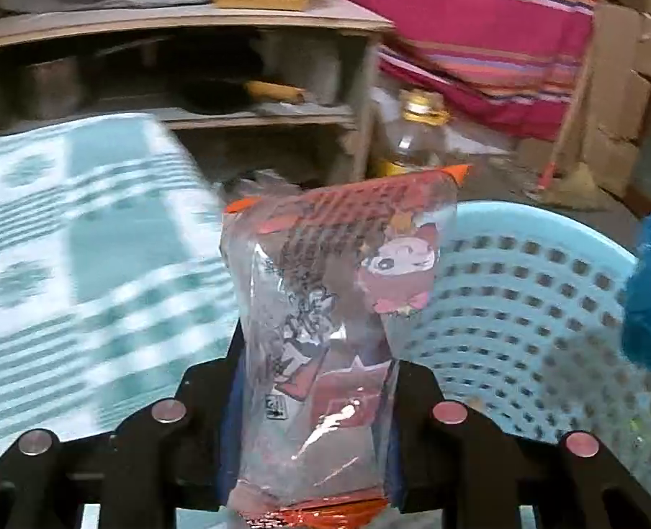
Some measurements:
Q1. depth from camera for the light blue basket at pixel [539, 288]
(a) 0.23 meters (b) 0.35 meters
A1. (b) 0.35 meters

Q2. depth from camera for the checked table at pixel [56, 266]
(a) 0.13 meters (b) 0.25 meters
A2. (b) 0.25 meters

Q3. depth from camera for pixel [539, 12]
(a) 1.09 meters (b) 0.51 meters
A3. (a) 1.09 meters

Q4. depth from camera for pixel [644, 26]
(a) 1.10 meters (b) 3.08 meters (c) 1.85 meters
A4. (a) 1.10 meters

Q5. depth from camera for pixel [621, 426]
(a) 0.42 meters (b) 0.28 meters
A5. (b) 0.28 meters

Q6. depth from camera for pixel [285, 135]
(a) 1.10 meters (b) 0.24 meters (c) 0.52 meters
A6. (a) 1.10 meters

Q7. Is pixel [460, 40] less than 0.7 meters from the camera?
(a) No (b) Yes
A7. (a) No

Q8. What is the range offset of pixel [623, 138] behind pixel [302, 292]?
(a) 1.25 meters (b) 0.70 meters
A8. (a) 1.25 meters

